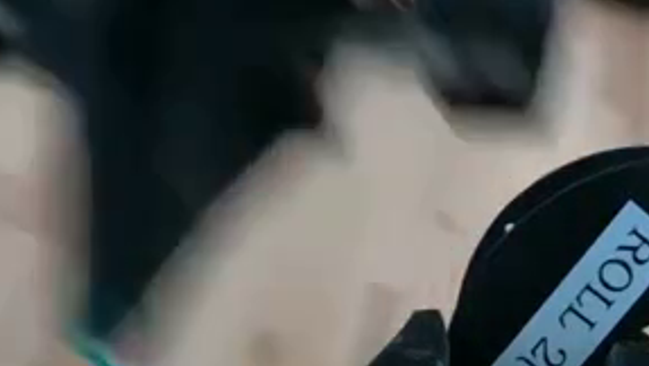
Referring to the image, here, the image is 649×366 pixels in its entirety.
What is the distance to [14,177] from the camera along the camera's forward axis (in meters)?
0.488

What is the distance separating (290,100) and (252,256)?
0.959ft

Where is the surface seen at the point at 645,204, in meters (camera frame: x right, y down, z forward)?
(0.044, 0.003, 0.094)

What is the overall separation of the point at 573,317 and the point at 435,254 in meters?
0.374

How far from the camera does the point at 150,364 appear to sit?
1.378 ft

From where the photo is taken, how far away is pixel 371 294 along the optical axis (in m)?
0.449

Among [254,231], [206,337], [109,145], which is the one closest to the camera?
[109,145]

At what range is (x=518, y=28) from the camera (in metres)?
0.166

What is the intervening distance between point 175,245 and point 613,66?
19.80 inches

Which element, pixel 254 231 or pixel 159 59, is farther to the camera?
pixel 254 231

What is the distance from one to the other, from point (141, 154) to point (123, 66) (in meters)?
0.020

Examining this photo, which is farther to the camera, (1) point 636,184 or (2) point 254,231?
(2) point 254,231

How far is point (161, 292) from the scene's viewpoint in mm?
169

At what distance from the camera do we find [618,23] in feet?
1.987

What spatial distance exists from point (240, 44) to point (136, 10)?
0.080 feet

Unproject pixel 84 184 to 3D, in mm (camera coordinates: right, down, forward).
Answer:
(-50, 1, 169)

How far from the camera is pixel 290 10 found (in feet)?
0.583

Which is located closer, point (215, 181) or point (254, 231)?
point (215, 181)

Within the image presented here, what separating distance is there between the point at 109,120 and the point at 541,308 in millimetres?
109

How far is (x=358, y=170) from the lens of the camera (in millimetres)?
504

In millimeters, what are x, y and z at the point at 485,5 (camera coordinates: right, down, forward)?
(36, -40, 164)

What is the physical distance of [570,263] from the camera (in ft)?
0.319

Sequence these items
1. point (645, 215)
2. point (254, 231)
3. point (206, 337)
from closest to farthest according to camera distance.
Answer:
1. point (645, 215)
2. point (206, 337)
3. point (254, 231)
